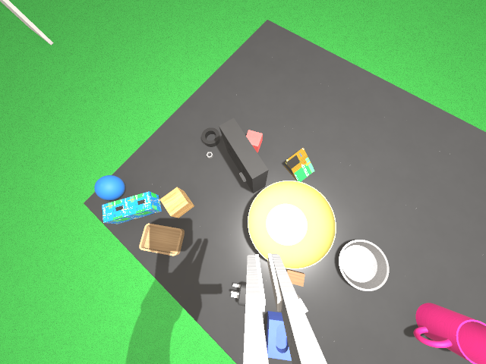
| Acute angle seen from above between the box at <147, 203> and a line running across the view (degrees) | 16 deg |
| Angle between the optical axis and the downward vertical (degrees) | 16 deg |
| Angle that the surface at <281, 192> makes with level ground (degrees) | 52 deg |
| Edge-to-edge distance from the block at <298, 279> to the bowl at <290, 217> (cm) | 2.7 cm |
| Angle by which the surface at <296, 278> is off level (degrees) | 0 deg |
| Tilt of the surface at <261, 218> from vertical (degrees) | 49 deg |
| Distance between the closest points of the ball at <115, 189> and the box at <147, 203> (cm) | 1.4 cm |
